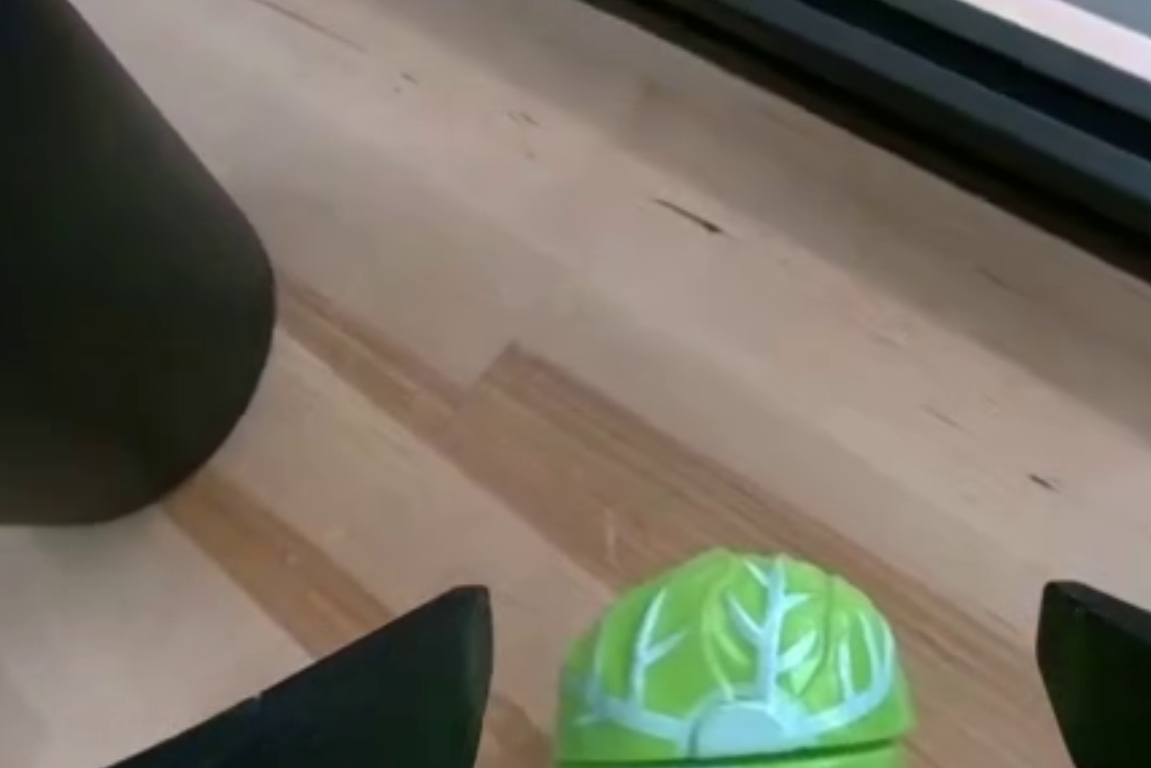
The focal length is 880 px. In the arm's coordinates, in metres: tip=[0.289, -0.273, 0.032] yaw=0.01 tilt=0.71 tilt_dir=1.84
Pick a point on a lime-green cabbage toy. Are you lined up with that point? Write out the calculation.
Lime-green cabbage toy: pixel (731, 747)
Where the gripper would land if lowered straight down: (779, 619)
Offset right in the image ≈ -0.005 m
Offset up in the image ≈ -0.016 m
Image right, in the arm's axes = (cos(yaw), sin(yaw)) = (cos(0.01), sin(0.01)) = (1.000, 0.010)
Image up, in the arm's axes = (-sin(yaw), cos(yaw)) = (-0.010, 1.000)
Move = offset right · image right + offset up · image up = -0.005 · (1.000, 0.010) + (-0.016) · (-0.010, 1.000) = (-0.005, -0.016) m
Goal = tip + move = (0.289, -0.273) + (-0.005, -0.016) = (0.284, -0.289) m
Length of the move = √((-0.005)² + (-0.016)²) = 0.017 m
Lined up (within 0.02 m)? 0.017 < 0.02, so yes
